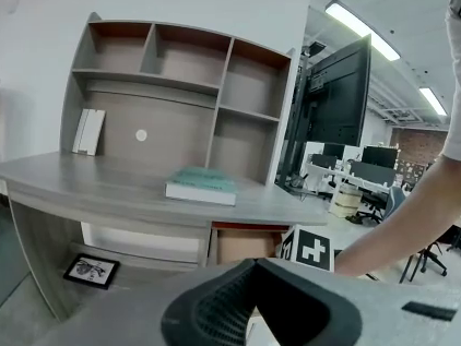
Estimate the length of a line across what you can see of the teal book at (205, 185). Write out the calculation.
True span ~ 16.8 cm
Edge pixels: (167, 180), (236, 189)
Apparent span = sqrt((236 - 167)**2 + (189 - 180)**2) = 70 px
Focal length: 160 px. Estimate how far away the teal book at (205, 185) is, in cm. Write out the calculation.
Depth = focal length * true span / apparent span = 160 * 16.8 / 70 = 38.4 cm
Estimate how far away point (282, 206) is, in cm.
46.4
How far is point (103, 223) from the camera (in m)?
0.300
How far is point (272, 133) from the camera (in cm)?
69.7
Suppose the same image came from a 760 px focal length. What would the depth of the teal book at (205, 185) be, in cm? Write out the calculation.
Depth = focal length * true span / apparent span = 760 * 16.8 / 70 = 182.4 cm
